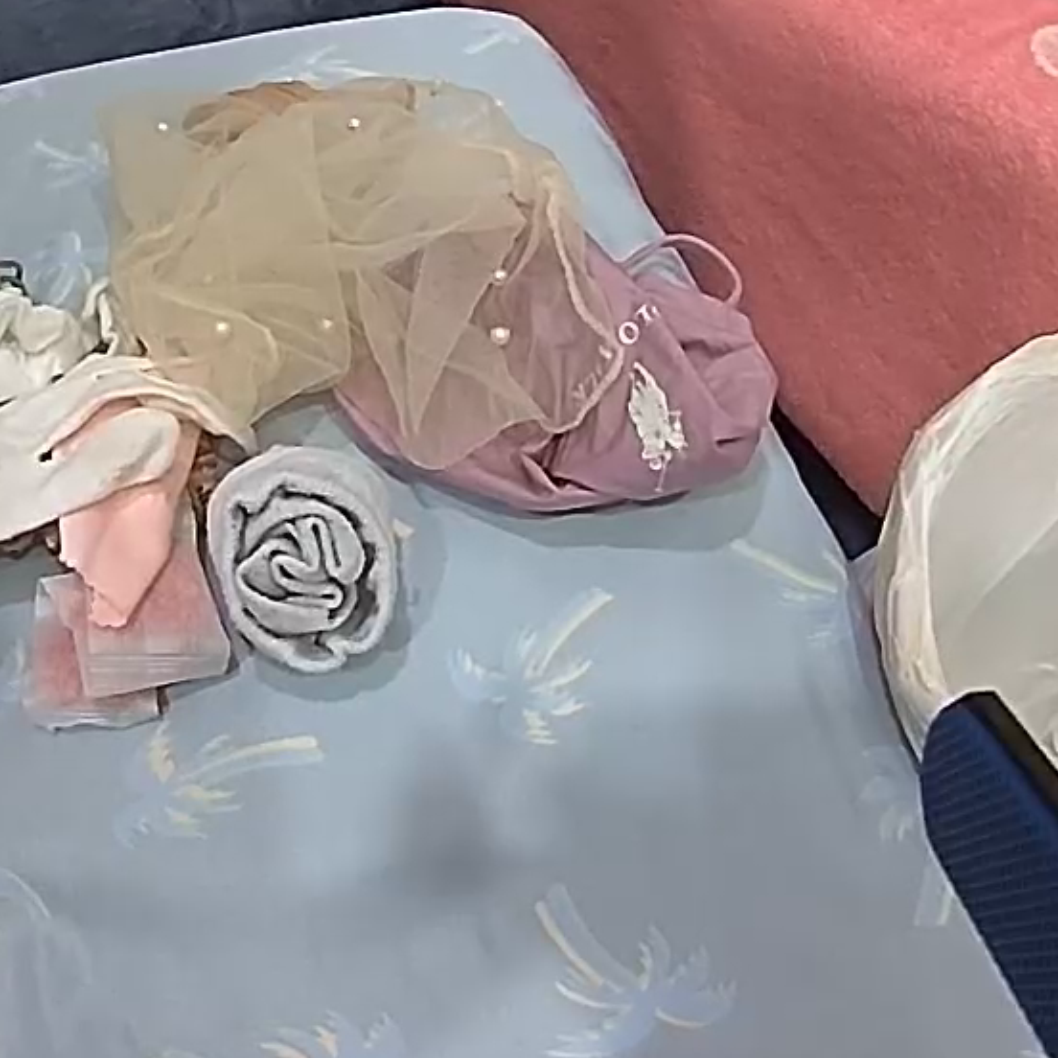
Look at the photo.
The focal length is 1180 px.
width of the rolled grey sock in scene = 5 cm.
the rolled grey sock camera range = 29 cm.
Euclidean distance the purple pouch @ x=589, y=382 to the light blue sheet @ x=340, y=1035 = 19 cm.
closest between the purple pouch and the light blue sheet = The light blue sheet.
